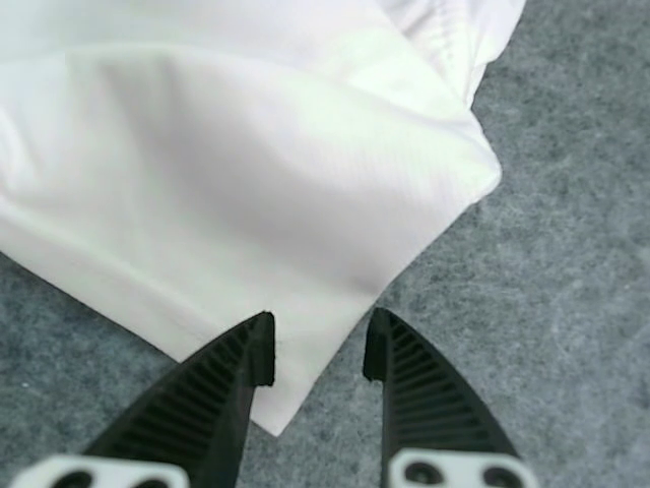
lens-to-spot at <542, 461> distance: 0.132 m
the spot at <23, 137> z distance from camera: 0.122 m
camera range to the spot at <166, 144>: 0.120 m
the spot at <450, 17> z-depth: 0.129 m
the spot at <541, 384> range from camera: 0.134 m
